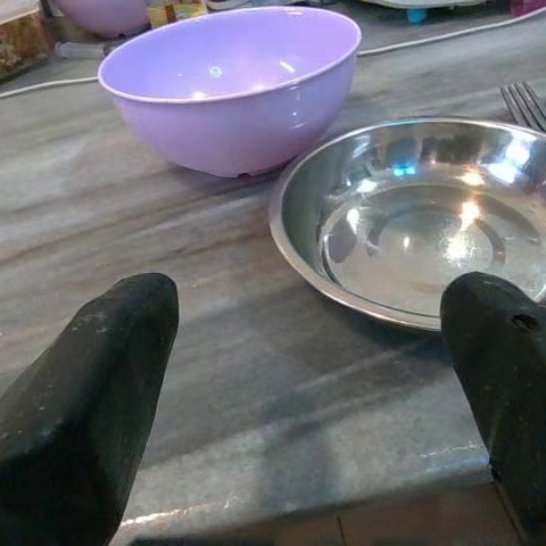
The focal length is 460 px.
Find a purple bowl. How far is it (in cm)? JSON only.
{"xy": [230, 80], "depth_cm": 29.6}
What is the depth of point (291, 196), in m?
0.203
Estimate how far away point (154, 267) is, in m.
0.218
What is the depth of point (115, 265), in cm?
22.2
